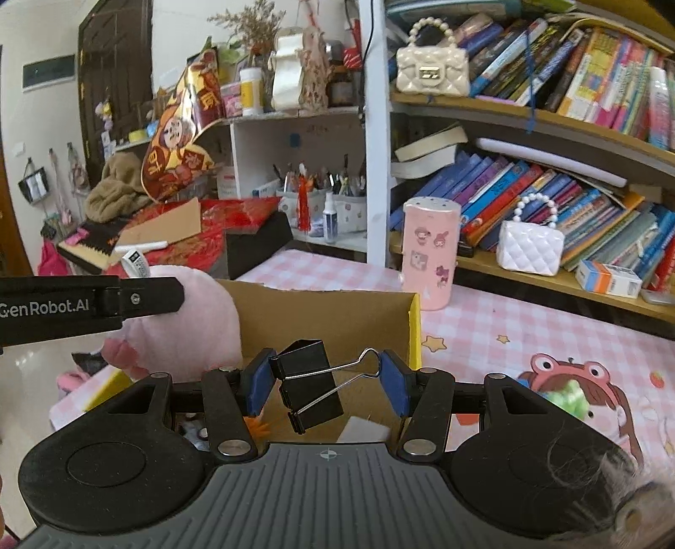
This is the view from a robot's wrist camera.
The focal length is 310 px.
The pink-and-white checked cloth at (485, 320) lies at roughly 443 millimetres from the camera.
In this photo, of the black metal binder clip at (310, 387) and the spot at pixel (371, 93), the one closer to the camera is the black metal binder clip at (310, 387).
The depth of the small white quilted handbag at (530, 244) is 461 millimetres.
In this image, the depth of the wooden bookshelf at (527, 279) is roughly 480 millimetres.
